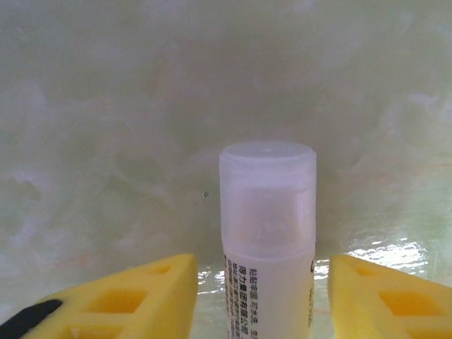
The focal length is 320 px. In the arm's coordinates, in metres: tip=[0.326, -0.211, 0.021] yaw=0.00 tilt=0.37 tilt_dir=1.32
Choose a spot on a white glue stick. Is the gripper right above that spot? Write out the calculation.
White glue stick: at (268, 177)
Where the gripper would land: (262, 250)
Offset right in the image ≈ 0.000 m
Offset up in the image ≈ 0.027 m
Image right, in the arm's axes = (cos(yaw), sin(yaw)) = (cos(0.00), sin(0.00)) = (1.000, 0.000)
Image up, in the arm's axes = (-sin(yaw), cos(yaw)) = (0.000, 1.000)
Move = offset right × image right + offset up × image up = 0.000 × (1.000, 0.000) + 0.027 × (0.000, 1.000) = (0.000, 0.027) m
Target = tip + move = (0.326, -0.211) + (0.000, 0.027) = (0.326, -0.184) m
Length of the move = √(0.000² + 0.027²) = 0.027 m
Lined up (within 0.02 m)? 0.027 ≥ 0.02, so no
